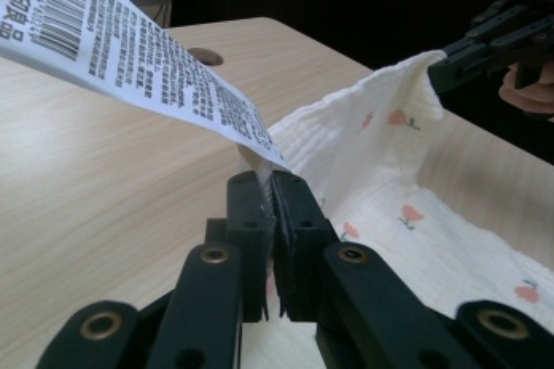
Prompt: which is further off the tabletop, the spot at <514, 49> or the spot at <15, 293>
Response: The spot at <514, 49>

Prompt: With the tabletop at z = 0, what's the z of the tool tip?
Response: About 0.11 m

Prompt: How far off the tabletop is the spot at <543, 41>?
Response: About 0.15 m

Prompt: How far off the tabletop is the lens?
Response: About 0.18 m

